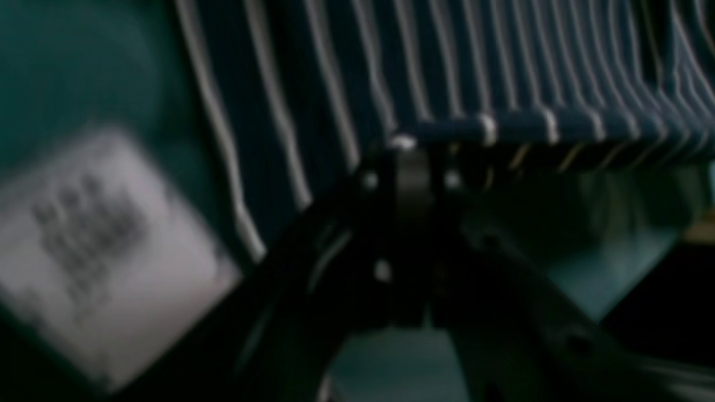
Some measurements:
is the surface at [216, 42] further away than 13 cm from cam
True or false? -> true
Range to the surface at [641, 37]? -> 35.5 cm
Depth to the striped hem located at [442, 21], please. -> 22.9 cm
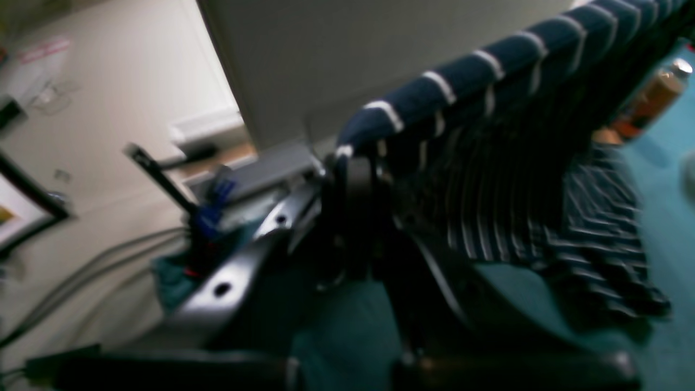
is the surface at [117, 166] further away than 80 cm from cam
True or false? -> false
Range to the surface at [50, 102]? -> 69.8 cm
Depth to the surface at [212, 168], please. -> 56.2 cm
